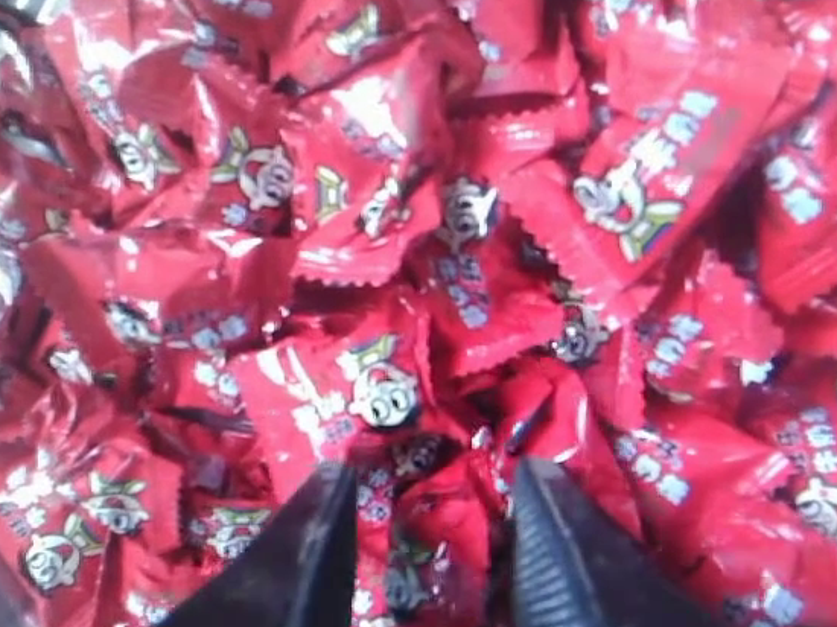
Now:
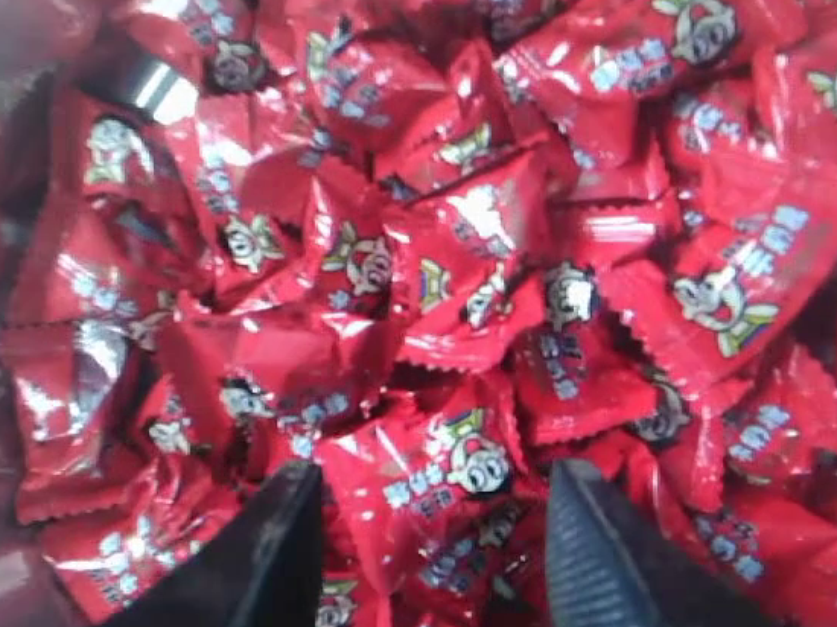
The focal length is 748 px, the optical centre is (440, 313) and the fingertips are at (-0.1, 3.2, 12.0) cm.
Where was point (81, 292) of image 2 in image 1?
out of view
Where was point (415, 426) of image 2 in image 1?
[322, 352]
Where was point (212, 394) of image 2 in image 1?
[96, 319]
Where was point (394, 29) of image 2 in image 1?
out of view
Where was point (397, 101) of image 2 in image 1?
out of view
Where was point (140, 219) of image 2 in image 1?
[26, 133]
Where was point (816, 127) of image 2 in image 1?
[732, 0]
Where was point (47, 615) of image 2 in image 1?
out of view
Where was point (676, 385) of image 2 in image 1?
[584, 297]
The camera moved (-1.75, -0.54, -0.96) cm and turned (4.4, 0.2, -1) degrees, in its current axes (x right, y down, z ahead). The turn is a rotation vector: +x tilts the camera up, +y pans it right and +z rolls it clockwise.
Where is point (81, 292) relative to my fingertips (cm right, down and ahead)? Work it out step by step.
Match in image 1: out of view, so can't triangulate
Estimated depth ≈ 15.3 cm
Right of the camera = (x - centre x) * depth / focal length = (81 - 440) * 15.3 / 748 = -7.3 cm
Down from the camera = (y - centre y) * depth / focal length = (292 - 313) * 15.3 / 748 = -0.4 cm
From the fingertips = (right, down, depth) - fingertips = (-7.3, -0.4, 15.3) - (-0.1, 3.2, 12.0) = (-7.2, -3.6, 3.3) cm
Between the fingers? no
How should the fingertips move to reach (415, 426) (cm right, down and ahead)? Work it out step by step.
Match in image 1: (322, 352)
Lens distortion: small
Corrected for the turn = (322, 352) rotated by (-4.4, -0.2, 1) degrees = (317, 408)
Disparity in x = 317 - 415 = -98 px
Pixels from centre = 317 - 440 = -123 px
Depth = (focal length * move right - pixels from centre * move ahead) / disparity = (748 * (-1.75) - (-123) * (-0.96)) / (-98) = (-1309 - 118.08) / (-98) = -1427.08 / (-98) = 14.6 cm
Right of the camera = (x - centre x) * depth / focal length = (415 - 440) * 14.6 / 748 = -0.5 cm
Down from the camera = (y - centre y) * depth / focal length = (426 - 313) * 14.6 / 748 = 2.2 cm
From the fingertips = (right, down, depth) - fingertips = (-0.5, 2.2, 14.6) - (-0.1, 3.2, 12.0) = (-0.4, -1.0, 2.6) cm
Between the fingers? no
